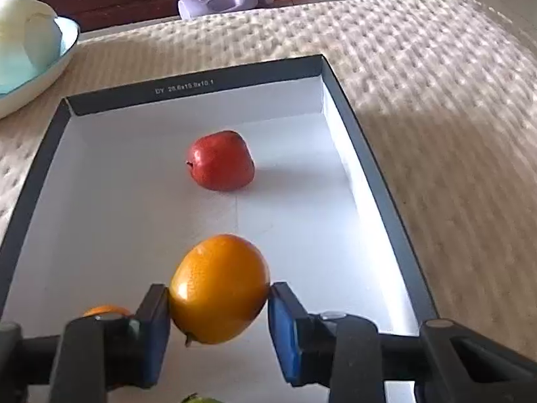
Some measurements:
Input: Suppose a person claims the orange near 220,286 is farther from the lens than the red fruit near 220,162. Is that person wrong or right?
Output: Wrong
Input: If the two objects were slid sideways until they lined up along the camera's line of sight, which would be blocked from view, the red fruit near 220,162 or the orange near 220,286?
Output: The red fruit
